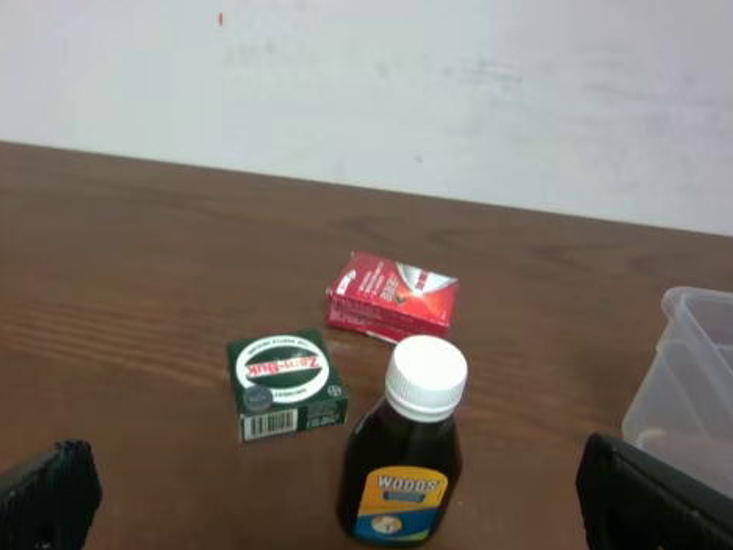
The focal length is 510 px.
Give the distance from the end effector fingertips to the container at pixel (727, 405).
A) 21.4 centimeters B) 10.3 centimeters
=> A
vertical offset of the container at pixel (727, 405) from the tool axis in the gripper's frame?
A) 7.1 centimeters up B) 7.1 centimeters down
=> B
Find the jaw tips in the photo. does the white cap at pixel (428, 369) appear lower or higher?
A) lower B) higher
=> B
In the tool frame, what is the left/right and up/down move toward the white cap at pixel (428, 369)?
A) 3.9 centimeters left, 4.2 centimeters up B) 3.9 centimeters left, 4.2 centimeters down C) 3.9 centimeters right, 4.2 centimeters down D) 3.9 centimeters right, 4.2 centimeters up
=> C
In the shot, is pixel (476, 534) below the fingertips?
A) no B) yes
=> B
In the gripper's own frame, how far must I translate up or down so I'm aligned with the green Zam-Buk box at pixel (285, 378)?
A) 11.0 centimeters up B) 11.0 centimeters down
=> B
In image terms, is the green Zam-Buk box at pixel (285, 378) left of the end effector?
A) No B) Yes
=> B
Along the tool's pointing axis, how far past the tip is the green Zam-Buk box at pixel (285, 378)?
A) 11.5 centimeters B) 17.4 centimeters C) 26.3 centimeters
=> B
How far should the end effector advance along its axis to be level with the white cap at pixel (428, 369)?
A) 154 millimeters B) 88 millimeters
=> B
